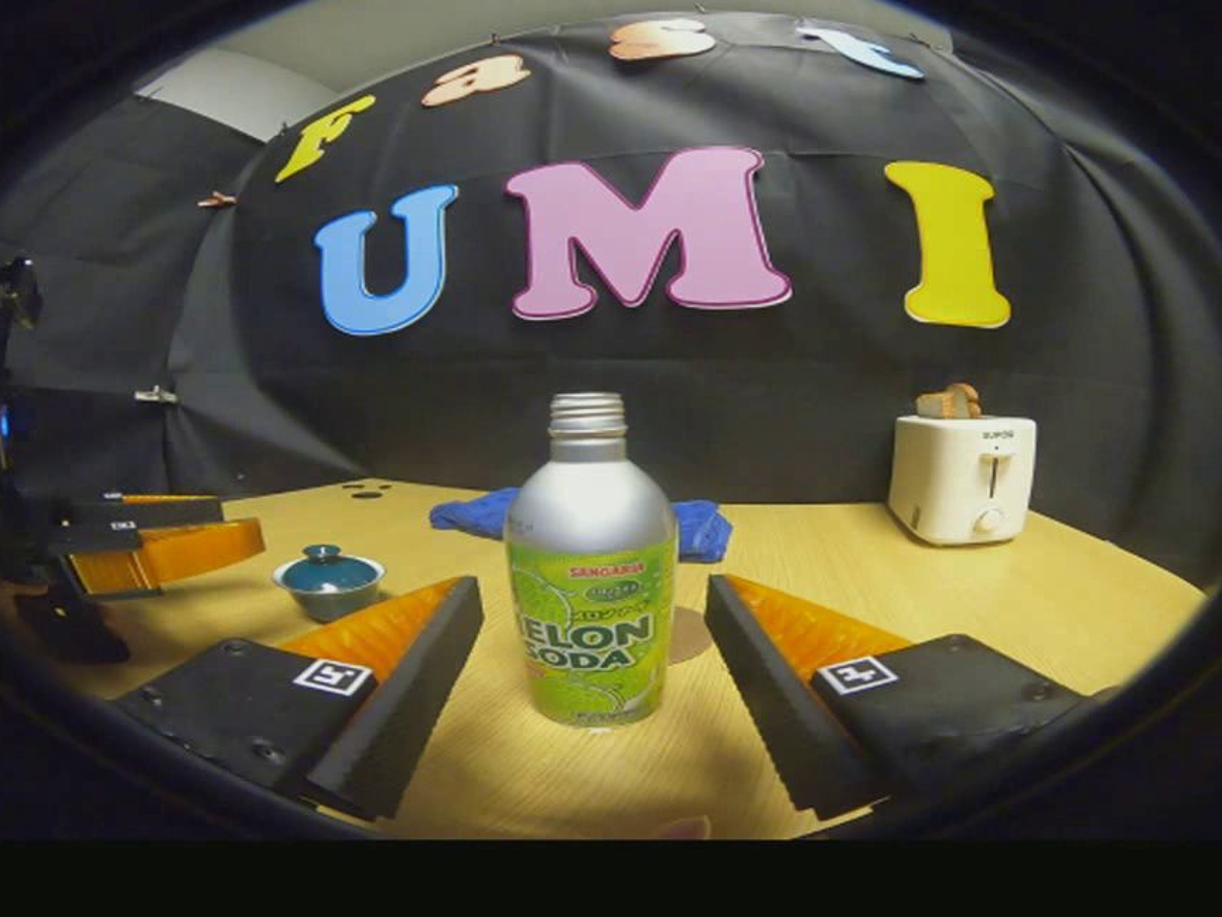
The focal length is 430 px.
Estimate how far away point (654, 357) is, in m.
0.586
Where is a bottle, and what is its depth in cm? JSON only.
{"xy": [587, 522], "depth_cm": 15.3}
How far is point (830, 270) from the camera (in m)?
0.477
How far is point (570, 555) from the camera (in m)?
0.151
